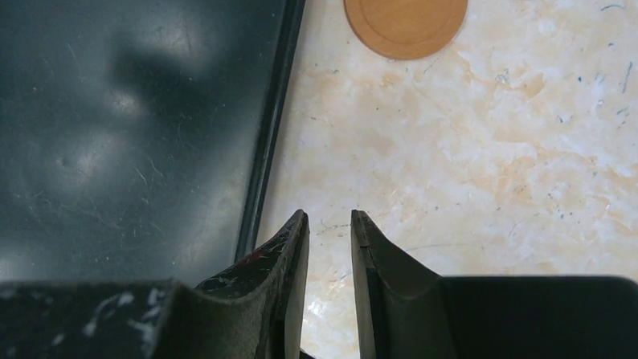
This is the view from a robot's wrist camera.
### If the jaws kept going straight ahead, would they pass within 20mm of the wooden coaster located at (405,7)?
nope

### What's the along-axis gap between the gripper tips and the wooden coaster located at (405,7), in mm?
169

